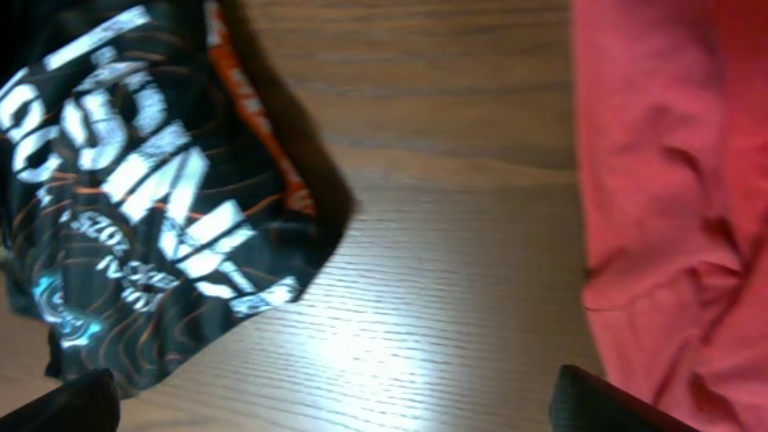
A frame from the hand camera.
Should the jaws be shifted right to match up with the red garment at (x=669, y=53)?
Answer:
yep
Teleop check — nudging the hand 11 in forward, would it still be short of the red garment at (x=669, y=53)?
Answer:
nope
